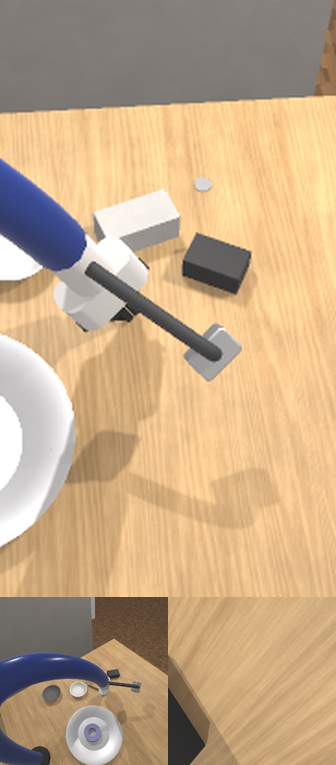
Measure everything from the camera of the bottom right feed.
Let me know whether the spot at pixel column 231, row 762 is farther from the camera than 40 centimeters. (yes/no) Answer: no
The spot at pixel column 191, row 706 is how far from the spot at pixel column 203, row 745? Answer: 2.2 centimeters
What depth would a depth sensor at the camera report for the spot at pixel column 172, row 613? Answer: 13.2 centimeters
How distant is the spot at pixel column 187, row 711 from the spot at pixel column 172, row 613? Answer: 4.8 centimeters
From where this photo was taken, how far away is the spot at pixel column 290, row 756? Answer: 14.4 centimeters
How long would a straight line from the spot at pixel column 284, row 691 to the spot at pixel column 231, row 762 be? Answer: 5.7 centimeters
